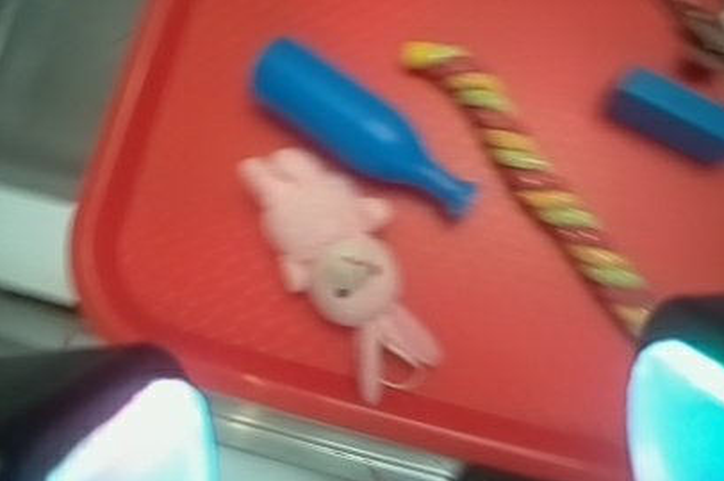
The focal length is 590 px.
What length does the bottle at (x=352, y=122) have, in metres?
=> 0.109 m.
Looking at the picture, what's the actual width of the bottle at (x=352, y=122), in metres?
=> 0.033 m.
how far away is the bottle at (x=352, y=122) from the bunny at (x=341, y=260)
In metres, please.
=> 0.057 m.
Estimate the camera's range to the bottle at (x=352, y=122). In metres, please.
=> 0.240 m.
